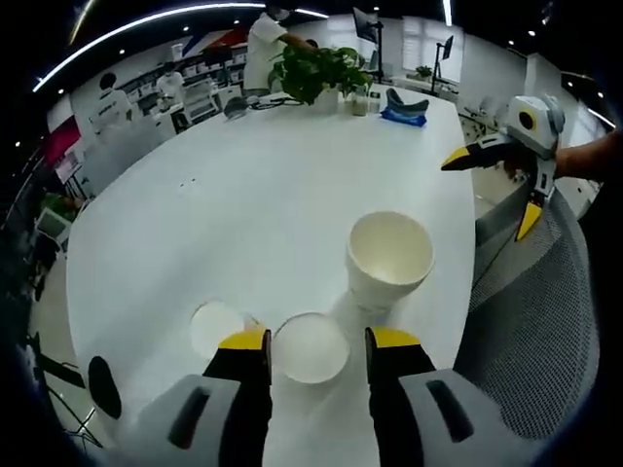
What's the distance to the green plant at [316, 70] from the camera position? Use a full sentence.

The camera sees the green plant at [316, 70] at a depth of 525 millimeters.

The spot at pixel [294, 295] vs the white table at [243, 195]: is the first one farther from the camera? (yes/no)

No

From the camera, how far is the single paper cup at [311, 345]? Use a full sentence.

The depth of the single paper cup at [311, 345] is 104 millimeters.

